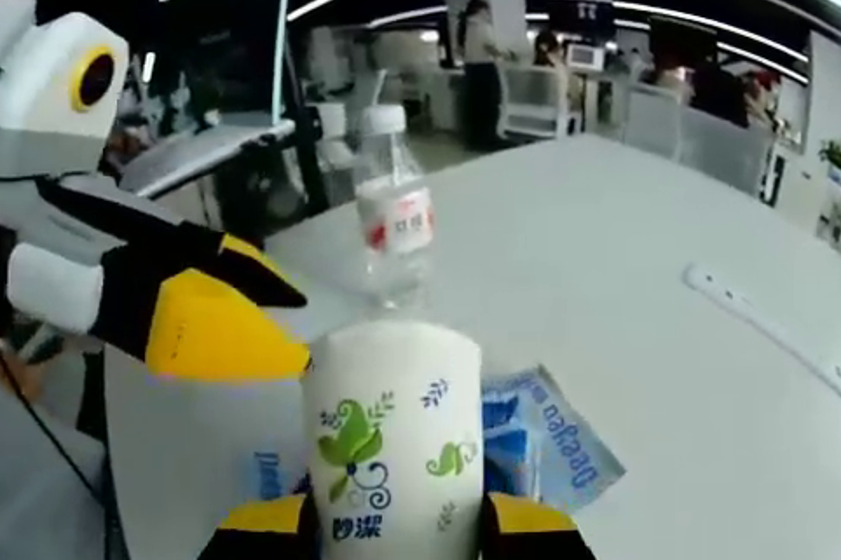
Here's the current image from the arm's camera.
The bottle is the target; the vertical direction the paper cup needs to travel in the image is up.
In distance from the camera, the paper cup compared with the bottle is closer.
